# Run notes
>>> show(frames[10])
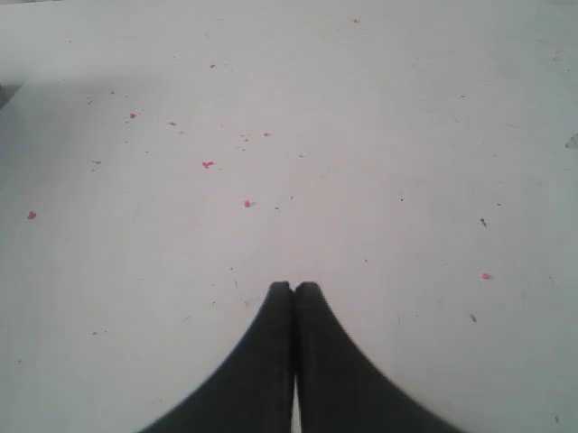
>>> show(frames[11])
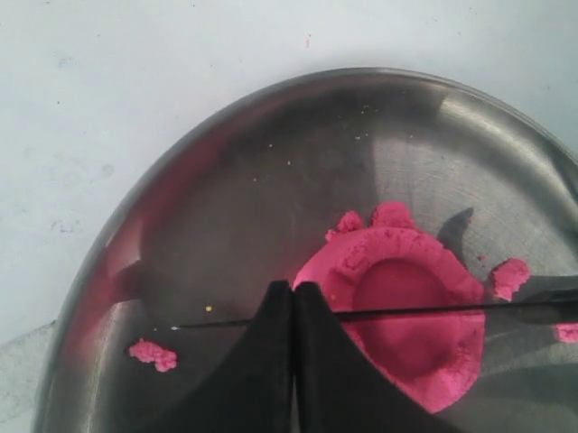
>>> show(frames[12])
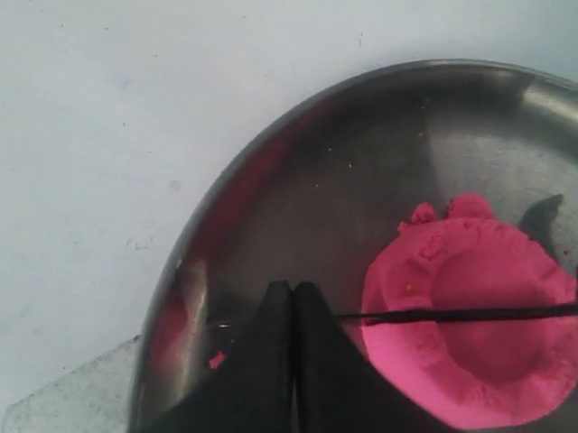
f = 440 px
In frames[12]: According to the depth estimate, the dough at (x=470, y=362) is fourteen centimetres from the camera.
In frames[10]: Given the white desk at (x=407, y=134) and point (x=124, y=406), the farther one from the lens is the white desk at (x=407, y=134).
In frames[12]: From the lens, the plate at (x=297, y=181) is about seventeen centimetres away.
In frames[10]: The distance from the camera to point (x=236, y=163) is thirty-seven centimetres.
